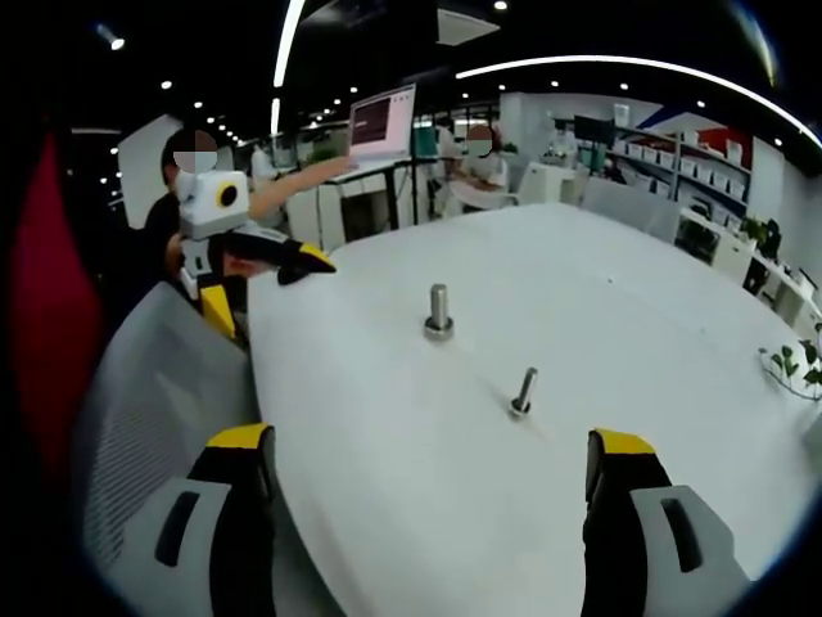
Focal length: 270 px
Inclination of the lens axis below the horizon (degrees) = 34
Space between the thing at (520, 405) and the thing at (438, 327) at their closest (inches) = 4.7
